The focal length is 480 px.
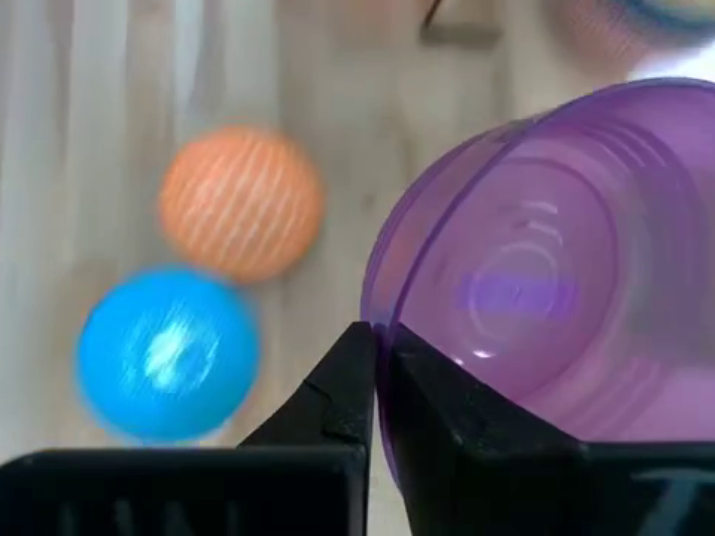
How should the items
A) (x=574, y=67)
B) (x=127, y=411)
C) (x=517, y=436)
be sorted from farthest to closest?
(x=574, y=67)
(x=127, y=411)
(x=517, y=436)

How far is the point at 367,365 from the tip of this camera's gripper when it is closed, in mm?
27

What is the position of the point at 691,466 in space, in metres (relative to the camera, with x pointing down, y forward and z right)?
(0.015, 0.037, 0.025)

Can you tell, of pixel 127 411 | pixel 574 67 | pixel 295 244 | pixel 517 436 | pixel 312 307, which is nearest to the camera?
pixel 517 436

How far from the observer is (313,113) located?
0.45 m

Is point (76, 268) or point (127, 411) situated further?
point (76, 268)

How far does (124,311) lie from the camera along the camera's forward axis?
1.075 ft

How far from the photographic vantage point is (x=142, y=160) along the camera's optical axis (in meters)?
0.41

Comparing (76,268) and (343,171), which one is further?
(343,171)

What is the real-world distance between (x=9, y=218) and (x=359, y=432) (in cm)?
41.9

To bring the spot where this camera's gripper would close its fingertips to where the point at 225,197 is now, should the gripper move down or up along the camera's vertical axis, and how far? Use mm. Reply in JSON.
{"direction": "up", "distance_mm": 71}

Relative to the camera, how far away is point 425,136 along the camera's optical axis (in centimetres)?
47.2

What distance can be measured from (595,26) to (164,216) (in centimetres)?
50.7

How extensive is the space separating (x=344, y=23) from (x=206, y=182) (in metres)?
0.24

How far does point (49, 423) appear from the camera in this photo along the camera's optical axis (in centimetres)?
35.3

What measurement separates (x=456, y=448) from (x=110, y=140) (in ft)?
1.40

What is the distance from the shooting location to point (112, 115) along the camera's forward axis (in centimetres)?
40.9

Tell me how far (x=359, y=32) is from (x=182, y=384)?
1.216 feet

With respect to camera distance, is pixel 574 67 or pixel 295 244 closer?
pixel 295 244

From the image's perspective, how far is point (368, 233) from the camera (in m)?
0.44

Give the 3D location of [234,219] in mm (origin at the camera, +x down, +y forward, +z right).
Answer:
(-35, 354, -90)

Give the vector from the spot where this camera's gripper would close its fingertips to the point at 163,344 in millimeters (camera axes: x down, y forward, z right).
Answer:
(33, 213, -138)

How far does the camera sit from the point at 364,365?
0.271ft

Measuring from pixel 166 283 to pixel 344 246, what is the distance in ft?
0.51

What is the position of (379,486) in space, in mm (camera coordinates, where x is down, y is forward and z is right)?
(179, 398, 18)

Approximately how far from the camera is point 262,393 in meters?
0.39

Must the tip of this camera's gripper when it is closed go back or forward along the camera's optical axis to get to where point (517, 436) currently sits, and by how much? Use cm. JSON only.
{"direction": "back", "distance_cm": 4.8}
